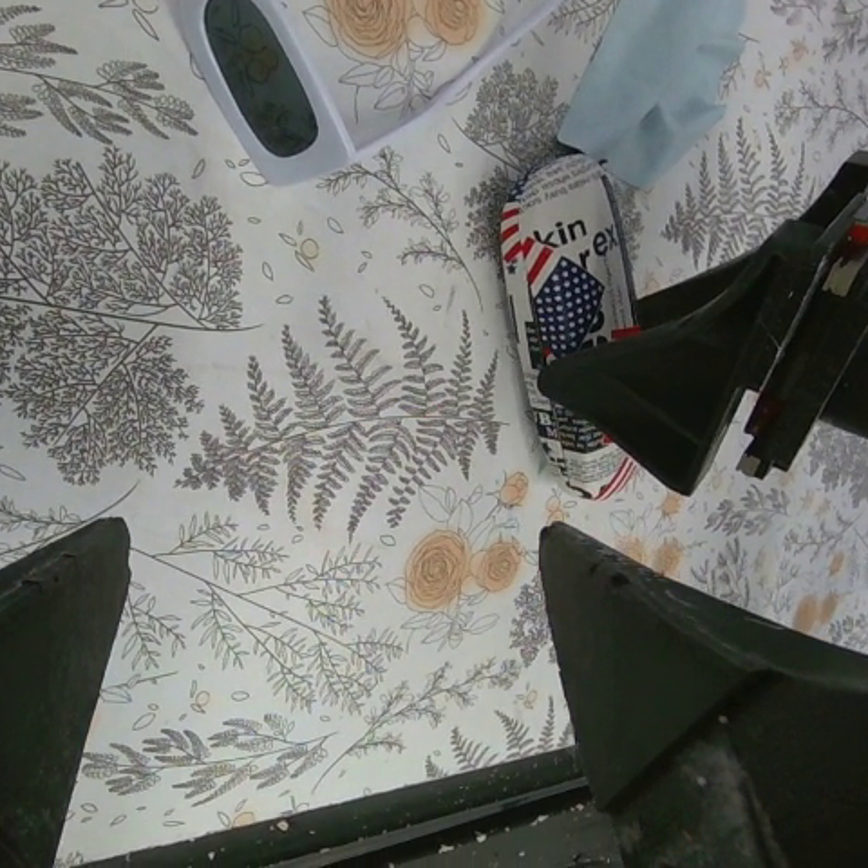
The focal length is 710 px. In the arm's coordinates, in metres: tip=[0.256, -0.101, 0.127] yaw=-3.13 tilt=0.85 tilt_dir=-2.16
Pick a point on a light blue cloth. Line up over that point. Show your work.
Light blue cloth: pixel (644, 103)
Where the gripper would land: (153, 439)
Gap right in the image ≈ 0.248 m
Gap up in the image ≈ 0.144 m
Image right, in the arm's axes = (cos(yaw), sin(yaw)) = (cos(-3.13), sin(-3.13)) = (-1.000, -0.012)
Image up, in the arm's axes = (-sin(yaw), cos(yaw)) = (0.012, -1.000)
Move = gap right × image right + gap up × image up = 0.248 × (-1.000, -0.012) + 0.144 × (0.012, -1.000) = (-0.246, -0.147) m
New position = tip + move = (0.256, -0.101) + (-0.246, -0.147) = (0.010, -0.248) m
Distance to move = √((-0.246)² + (-0.147)²) = 0.287 m
Already lined up (within 0.02 m)? 0.287 ≥ 0.02, so no
